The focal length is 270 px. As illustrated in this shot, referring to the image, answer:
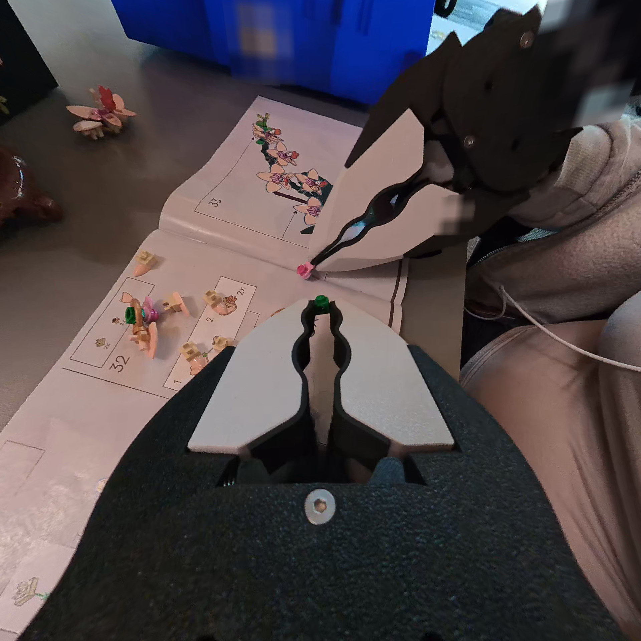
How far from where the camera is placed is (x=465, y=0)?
2540 millimetres

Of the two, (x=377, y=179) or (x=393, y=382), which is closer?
(x=393, y=382)

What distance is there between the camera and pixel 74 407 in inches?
5.25

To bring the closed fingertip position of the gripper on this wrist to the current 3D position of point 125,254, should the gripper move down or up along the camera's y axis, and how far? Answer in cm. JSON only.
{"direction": "up", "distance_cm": 3.4}

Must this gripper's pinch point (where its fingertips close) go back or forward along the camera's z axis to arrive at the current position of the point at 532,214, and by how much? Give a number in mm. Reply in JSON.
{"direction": "forward", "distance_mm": 82}

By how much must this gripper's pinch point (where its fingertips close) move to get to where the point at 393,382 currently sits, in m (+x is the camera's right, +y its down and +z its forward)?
(0.022, 0.027, -0.064)

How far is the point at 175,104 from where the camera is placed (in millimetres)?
247

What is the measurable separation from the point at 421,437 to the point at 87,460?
150 millimetres

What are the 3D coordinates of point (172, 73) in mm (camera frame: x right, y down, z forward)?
(-147, -245, 267)

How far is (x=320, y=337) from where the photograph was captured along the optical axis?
0.169 metres

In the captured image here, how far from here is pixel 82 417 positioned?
13.2cm

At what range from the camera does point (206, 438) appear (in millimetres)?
66

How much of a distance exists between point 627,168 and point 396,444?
0.909ft

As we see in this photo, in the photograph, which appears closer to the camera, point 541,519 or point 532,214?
point 541,519

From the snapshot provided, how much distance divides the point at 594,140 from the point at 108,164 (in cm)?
35.2

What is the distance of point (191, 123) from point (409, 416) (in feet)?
0.970

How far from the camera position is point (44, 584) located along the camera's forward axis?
106mm

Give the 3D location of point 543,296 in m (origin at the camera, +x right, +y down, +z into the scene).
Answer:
(0.225, -0.024, 0.272)

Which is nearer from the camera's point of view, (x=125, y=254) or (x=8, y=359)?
(x=8, y=359)

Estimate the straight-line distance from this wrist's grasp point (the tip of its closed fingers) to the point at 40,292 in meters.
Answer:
0.163

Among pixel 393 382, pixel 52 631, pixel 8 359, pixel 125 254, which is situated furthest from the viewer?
pixel 125 254

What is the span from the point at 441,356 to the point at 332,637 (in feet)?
0.530

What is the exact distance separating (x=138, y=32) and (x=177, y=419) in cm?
38.1

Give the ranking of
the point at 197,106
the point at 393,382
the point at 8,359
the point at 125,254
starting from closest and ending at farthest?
the point at 393,382 < the point at 8,359 < the point at 125,254 < the point at 197,106

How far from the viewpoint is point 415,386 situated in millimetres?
79

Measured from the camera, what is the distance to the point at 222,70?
11.15 inches

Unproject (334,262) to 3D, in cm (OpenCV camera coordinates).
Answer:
(0.9, -3.6, 16.7)
